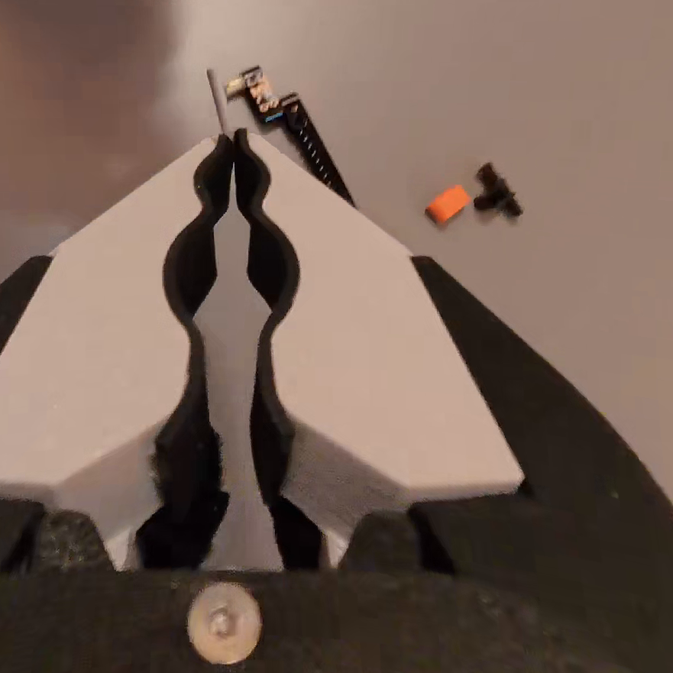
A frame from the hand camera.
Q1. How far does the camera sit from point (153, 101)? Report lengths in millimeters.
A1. About 215 mm.

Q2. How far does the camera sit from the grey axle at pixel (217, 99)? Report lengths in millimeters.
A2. About 220 mm.

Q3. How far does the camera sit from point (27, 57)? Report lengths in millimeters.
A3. About 200 mm.

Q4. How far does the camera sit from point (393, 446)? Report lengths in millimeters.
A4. About 74 mm.

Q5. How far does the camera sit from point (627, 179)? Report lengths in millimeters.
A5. About 273 mm.

